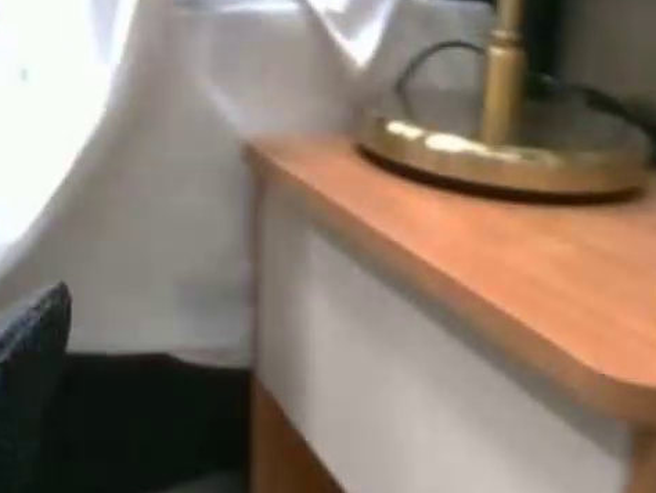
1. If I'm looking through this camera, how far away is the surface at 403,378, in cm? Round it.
It's about 41 centimetres away.
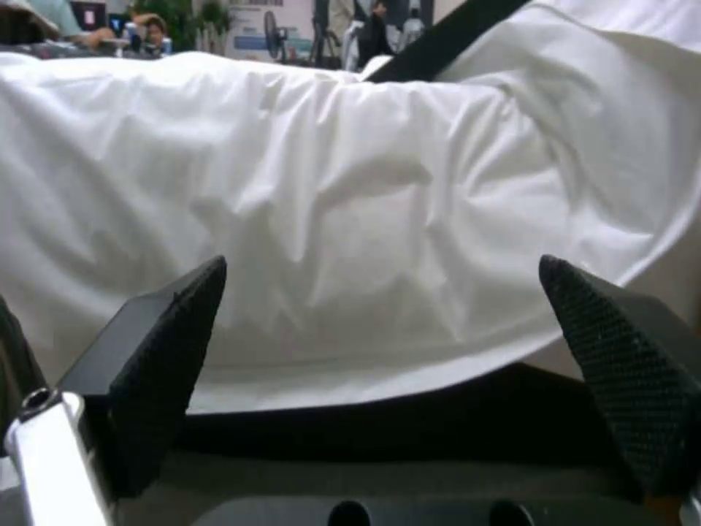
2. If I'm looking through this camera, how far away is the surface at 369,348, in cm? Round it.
It's about 35 centimetres away.
